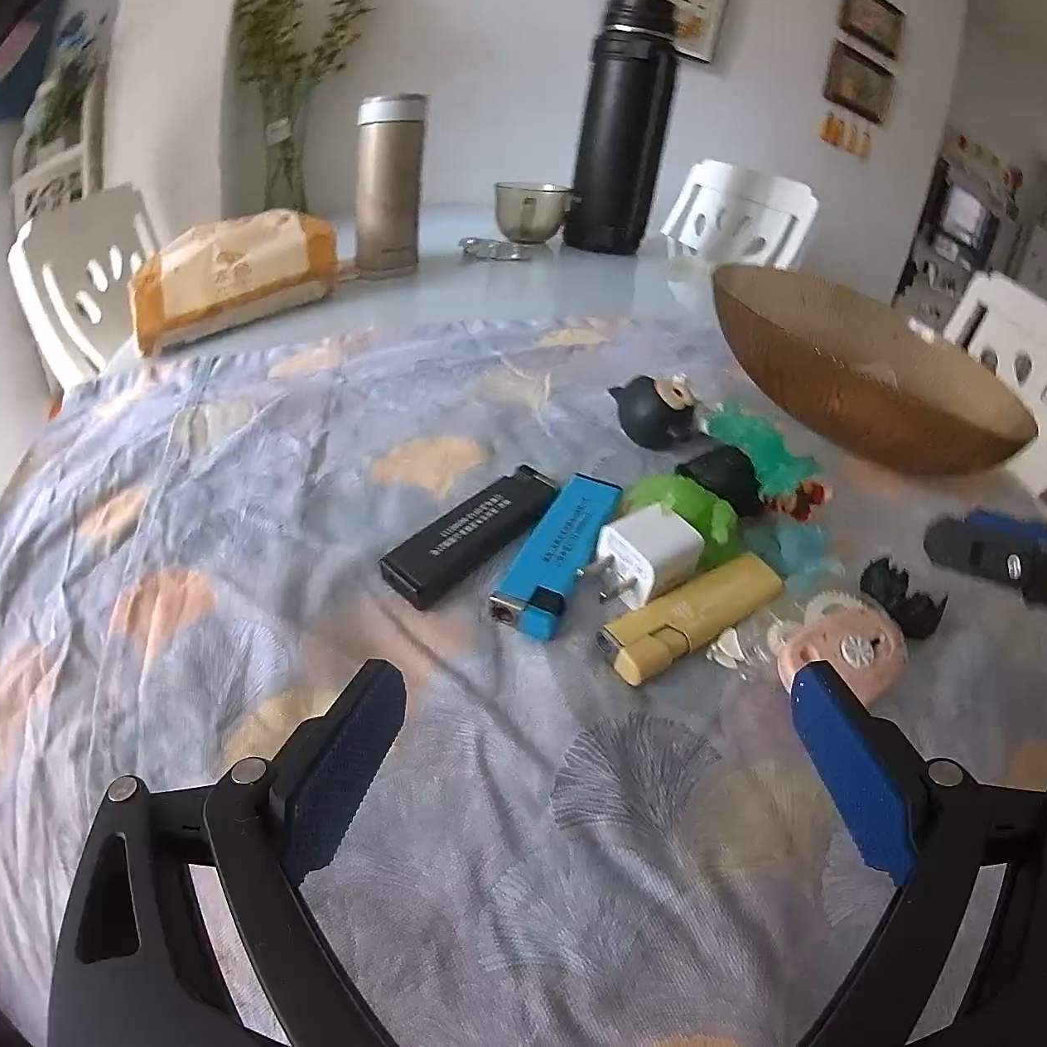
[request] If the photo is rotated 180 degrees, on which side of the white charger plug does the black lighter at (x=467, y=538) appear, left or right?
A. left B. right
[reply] B
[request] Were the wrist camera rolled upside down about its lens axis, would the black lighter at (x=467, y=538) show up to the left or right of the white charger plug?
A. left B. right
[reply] B
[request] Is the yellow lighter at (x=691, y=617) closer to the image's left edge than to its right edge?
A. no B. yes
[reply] A
